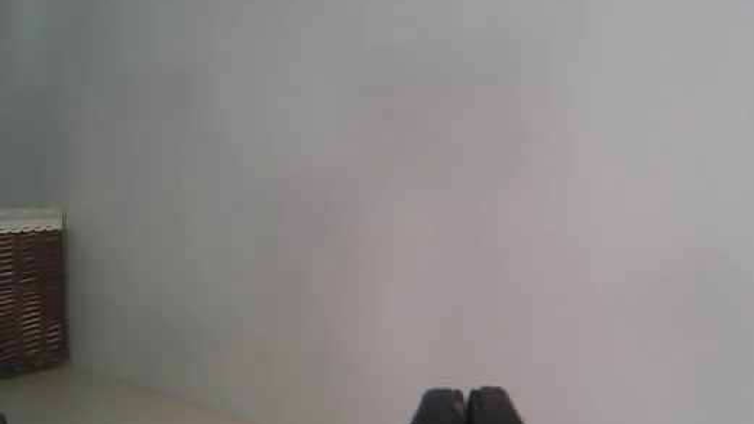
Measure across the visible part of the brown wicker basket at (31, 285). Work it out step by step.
Actual size ≈ 31.9 cm
Edges: (34, 207), (34, 371)
Apparent size = 371 - 207 = 164 px
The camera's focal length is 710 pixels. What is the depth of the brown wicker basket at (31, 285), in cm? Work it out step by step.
Distance from the camera = focal length · actual size / apparent size = 710 · 31.9 / 164 = 138.1 cm
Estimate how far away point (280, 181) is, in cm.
105.8
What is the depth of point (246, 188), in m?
1.10
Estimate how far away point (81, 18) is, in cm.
126.5
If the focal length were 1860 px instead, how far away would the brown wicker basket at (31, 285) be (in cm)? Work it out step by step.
Distance from the camera = focal length · actual size / apparent size = 1860 · 31.9 / 164 = 361.8 cm
